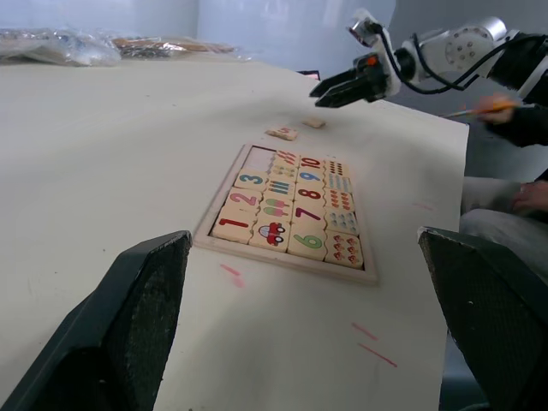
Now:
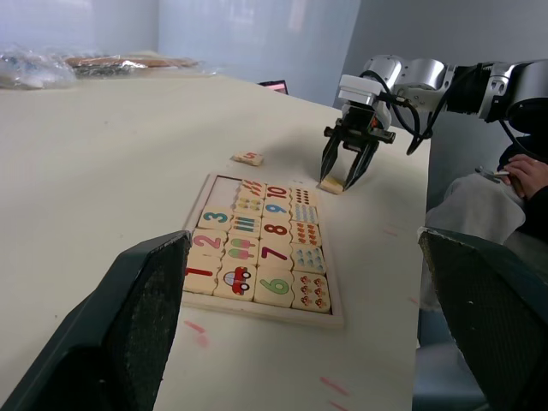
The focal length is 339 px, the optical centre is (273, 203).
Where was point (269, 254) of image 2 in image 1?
[303, 214]
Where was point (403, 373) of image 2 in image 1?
[436, 328]
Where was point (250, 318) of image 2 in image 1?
[283, 267]
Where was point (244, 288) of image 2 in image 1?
[278, 240]
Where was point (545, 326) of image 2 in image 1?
on the gripper
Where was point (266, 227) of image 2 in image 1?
[300, 191]
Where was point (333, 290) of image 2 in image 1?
[366, 249]
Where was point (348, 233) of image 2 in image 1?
[381, 203]
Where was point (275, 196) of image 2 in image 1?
[309, 166]
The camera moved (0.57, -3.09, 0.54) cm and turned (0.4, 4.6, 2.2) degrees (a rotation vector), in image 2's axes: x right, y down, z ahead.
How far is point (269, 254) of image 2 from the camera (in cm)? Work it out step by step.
Same point in image 1: (303, 214)
Lens distortion: small
Corrected for the turn = (303, 214) rotated by (-0.4, -4.6, -2.2) degrees = (276, 216)
Parallax in y = 216 - 254 = -38 px
Pixels from centre = 216 - 203 = 13 px
Depth = (focal length · move down - pixels from centre · move ahead) / parallax = (339 · (-3.09) - 13 · 0.54) / (-38) = (-1047.51 - 7.02) / (-38) = -1054.53 / (-38) = 27.8 cm
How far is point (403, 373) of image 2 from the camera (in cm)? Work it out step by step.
Same point in image 1: (436, 328)
Lens distortion: small
Corrected for the turn = (436, 328) rotated by (-0.4, -4.6, -2.2) degrees = (409, 321)
Parallax in y = 321 - 373 = -52 px
Pixels from centre = 321 - 203 = 118 px
Depth = (focal length · move down - pixels from centre · move ahead) / parallax = (339 · (-3.09) - 118 · 0.54) / (-52) = (-1047.51 - 63.72) / (-52) = -1111.23 / (-52) = 21.4 cm
